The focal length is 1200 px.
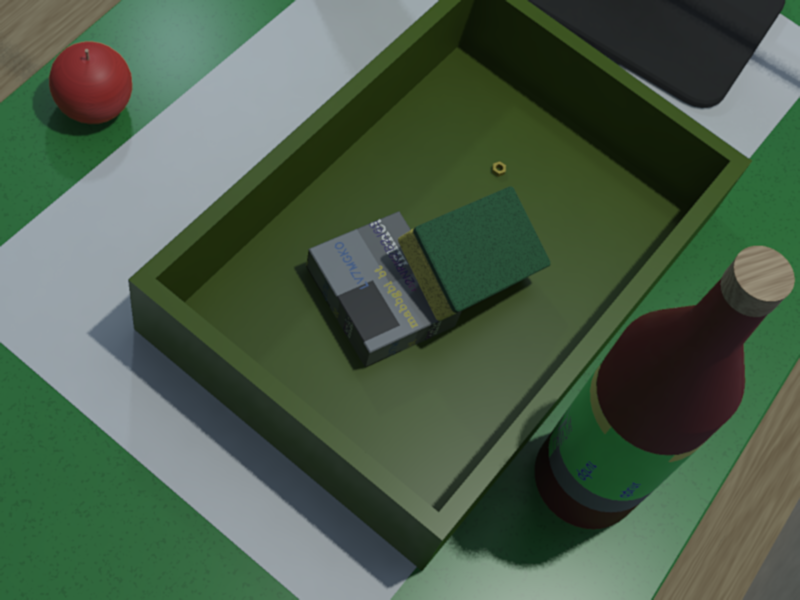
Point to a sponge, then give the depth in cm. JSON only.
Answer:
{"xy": [473, 252], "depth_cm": 83.8}

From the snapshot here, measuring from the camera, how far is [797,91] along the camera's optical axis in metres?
1.027

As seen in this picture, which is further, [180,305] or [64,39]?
[64,39]

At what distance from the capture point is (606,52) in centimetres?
100.9

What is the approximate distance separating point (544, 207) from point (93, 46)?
0.359 m

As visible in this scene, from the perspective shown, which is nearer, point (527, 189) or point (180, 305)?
point (180, 305)

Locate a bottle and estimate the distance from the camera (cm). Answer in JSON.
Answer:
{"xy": [658, 396], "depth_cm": 64.9}

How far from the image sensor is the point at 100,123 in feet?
2.995

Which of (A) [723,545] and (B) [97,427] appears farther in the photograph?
(A) [723,545]

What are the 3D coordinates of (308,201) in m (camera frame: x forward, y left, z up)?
(0.904, 0.069, 0.074)

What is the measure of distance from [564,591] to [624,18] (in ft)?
1.621

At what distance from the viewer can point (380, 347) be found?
0.828 metres

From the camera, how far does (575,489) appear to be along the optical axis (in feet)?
2.547

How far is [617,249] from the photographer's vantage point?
924mm

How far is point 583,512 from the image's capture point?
797 millimetres

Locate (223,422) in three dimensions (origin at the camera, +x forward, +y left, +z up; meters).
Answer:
(0.818, 0.120, -0.083)

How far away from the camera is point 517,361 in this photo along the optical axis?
86.8 centimetres

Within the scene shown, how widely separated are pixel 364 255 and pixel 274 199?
0.077 m

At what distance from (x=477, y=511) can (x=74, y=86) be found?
1.366 ft
